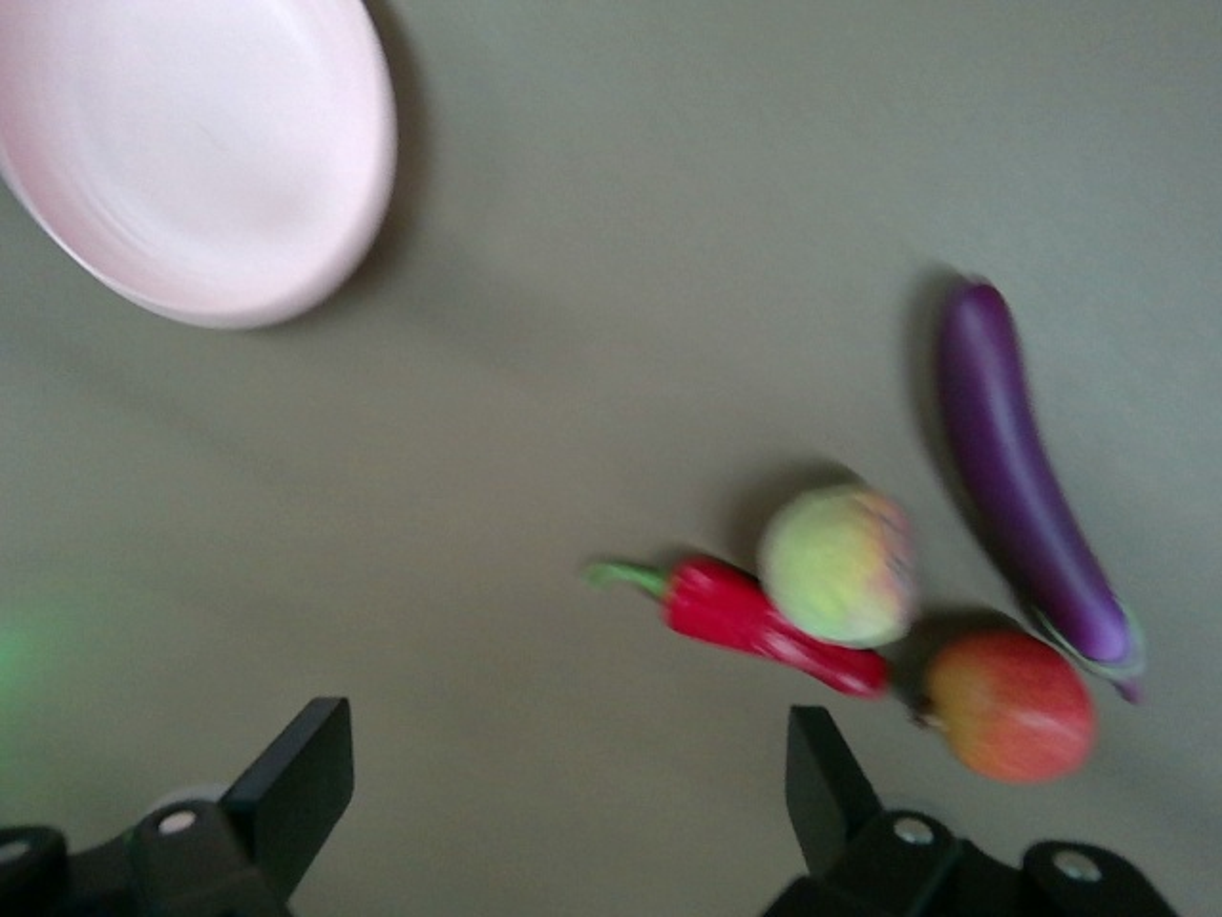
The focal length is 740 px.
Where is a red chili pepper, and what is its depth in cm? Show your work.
Position in the image: (715, 602)
Edges: (607, 563), (887, 665)
Span in the image = sqrt((887 - 607)^2 + (665 - 563)^2) = 298 px
Physical span ≈ 16.6 cm
Distance = focal length * physical span / span in the image = 740 * 16.6 / 298 = 41.2 cm
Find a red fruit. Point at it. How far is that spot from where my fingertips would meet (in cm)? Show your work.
Where the fingertips would meet: pixel (570, 746), depth ≈ 16.4 cm
Red fruit: pixel (1012, 707), depth ≈ 36.6 cm
Forward = object depth - fingertip depth = 36.6 - 16.4 = 20.2 cm
Right of the fingertips ≈ 20.8 cm
Down from the fingertips ≈ 5.8 cm
Total distance = sqrt(forward^2 + right^2 + down^2) = sqrt(20.2^2 + 20.8^2 + 5.8^2) = 29.6 cm
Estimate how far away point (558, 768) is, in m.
0.49
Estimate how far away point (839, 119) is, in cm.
33.2
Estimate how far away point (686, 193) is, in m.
0.35
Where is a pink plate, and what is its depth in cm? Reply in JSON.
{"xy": [201, 144], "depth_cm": 35.8}
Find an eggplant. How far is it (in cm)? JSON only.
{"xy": [1003, 467], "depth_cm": 35.1}
